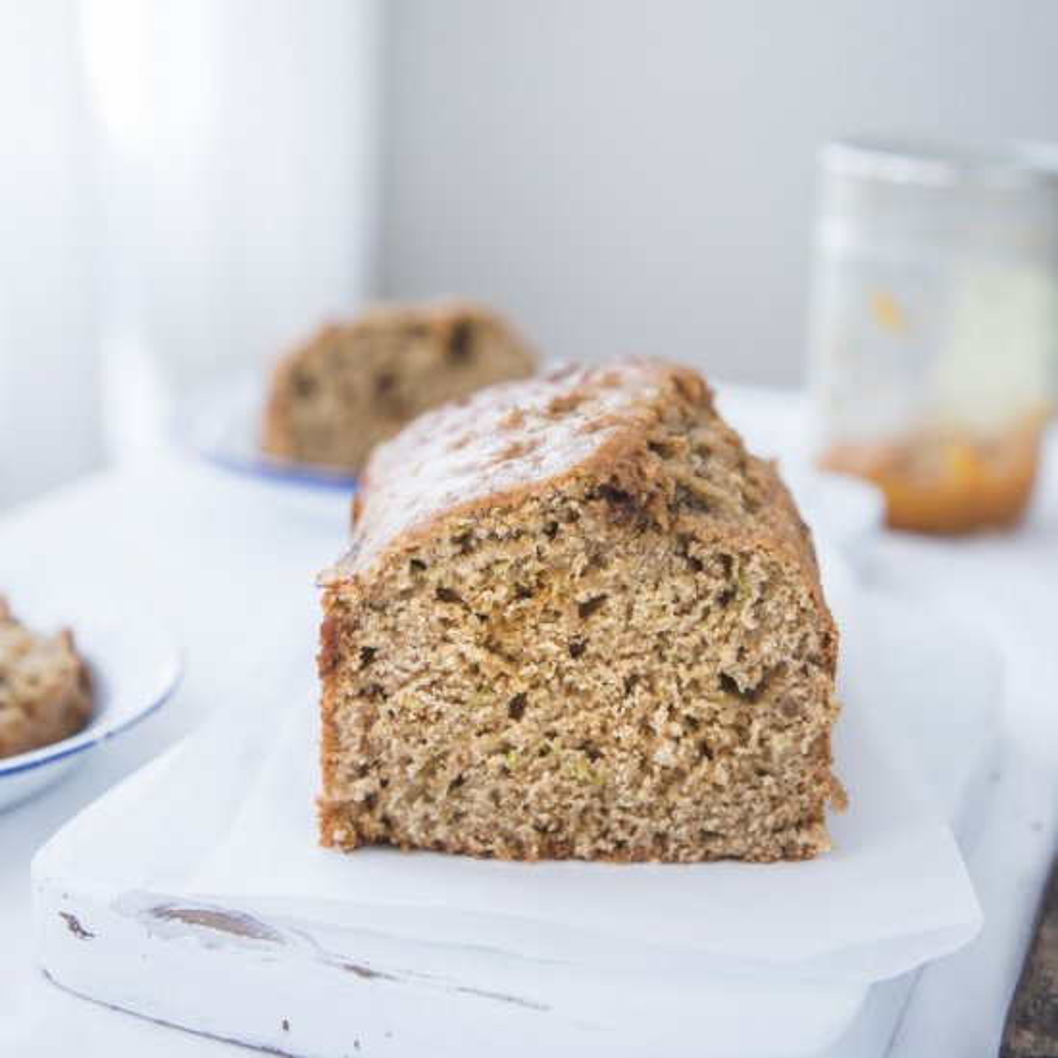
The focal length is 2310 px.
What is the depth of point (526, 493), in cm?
52.1
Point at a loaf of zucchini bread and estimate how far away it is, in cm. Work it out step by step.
Location: (578, 633)
Opposite edges: (324, 595), (831, 676)
Apparent size = sqrt((831 - 324)**2 + (676 - 595)**2) = 513 px
Actual size ~ 11.9 cm
Distance = focal length * actual size / apparent size = 2310 * 11.9 / 513 = 53.6 cm
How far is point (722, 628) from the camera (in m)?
0.529
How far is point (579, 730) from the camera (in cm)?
53.7
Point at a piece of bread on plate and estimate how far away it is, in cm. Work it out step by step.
Location: (383, 377)
Opposite edges: (264, 428), (508, 326)
Apparent size = sqrt((508 - 264)**2 + (428 - 326)**2) = 264 px
Actual size ~ 9.5 cm
Distance = focal length * actual size / apparent size = 2310 * 9.5 / 264 = 83.1 cm
